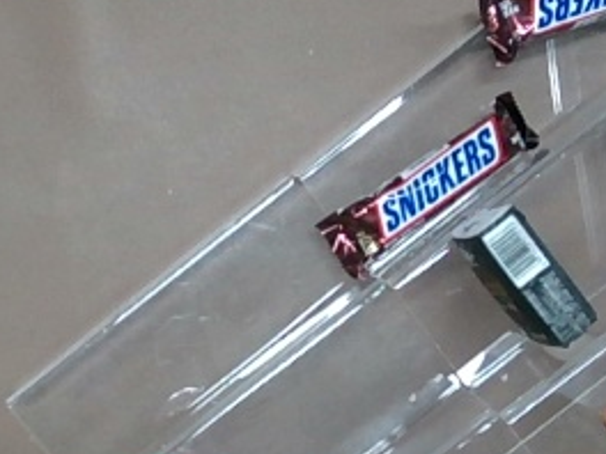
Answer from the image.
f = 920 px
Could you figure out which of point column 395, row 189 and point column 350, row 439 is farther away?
Point column 350, row 439.
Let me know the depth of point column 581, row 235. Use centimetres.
Around 59.5 centimetres.
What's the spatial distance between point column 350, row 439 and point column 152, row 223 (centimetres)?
Around 18.9 centimetres.
